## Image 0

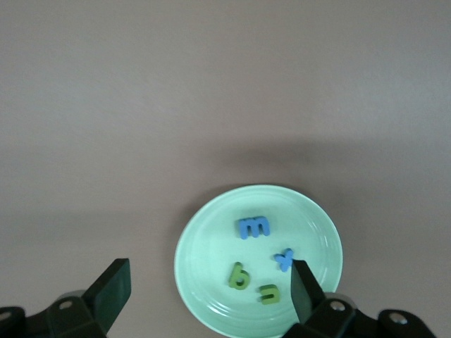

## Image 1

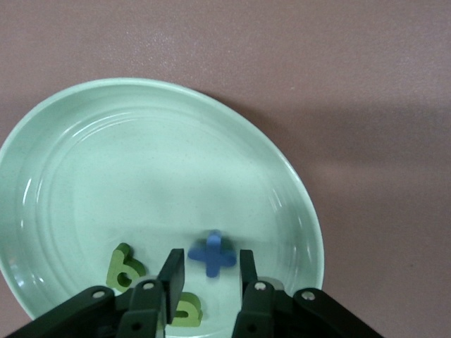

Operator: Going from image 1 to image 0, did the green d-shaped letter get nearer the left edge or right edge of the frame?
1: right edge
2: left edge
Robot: 1: right edge
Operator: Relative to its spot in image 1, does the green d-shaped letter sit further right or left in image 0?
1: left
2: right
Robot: 2: right
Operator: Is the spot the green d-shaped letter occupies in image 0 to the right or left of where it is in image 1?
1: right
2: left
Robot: 1: right
